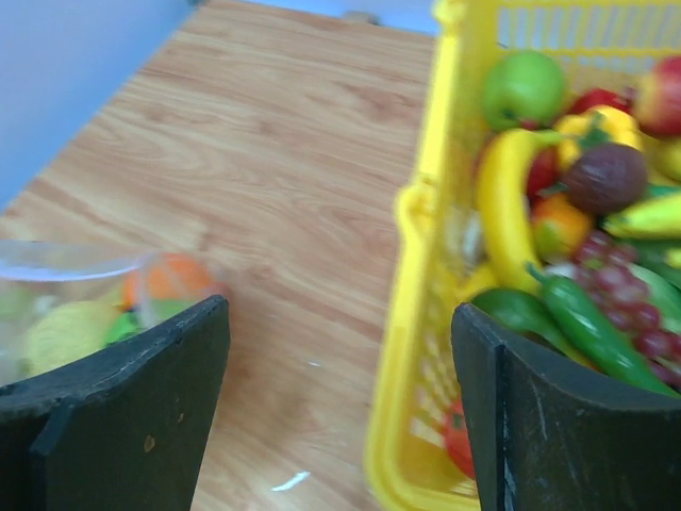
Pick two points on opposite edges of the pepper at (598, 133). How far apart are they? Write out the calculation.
True span: about 6.8 cm
Opposite edges: (559, 143), (638, 124)
Span in the image = sqrt((638 - 559)^2 + (143 - 124)^2) = 81 px
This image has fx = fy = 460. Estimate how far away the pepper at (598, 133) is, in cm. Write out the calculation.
Depth = focal length * true span / span in the image = 460 * 6.8 / 81 = 38.6 cm
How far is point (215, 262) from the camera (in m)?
0.530
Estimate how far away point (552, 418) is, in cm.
7.0
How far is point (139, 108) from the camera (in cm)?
69.1
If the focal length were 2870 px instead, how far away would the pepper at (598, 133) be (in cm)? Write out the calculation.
Depth = focal length * true span / span in the image = 2870 * 6.8 / 81 = 240.9 cm
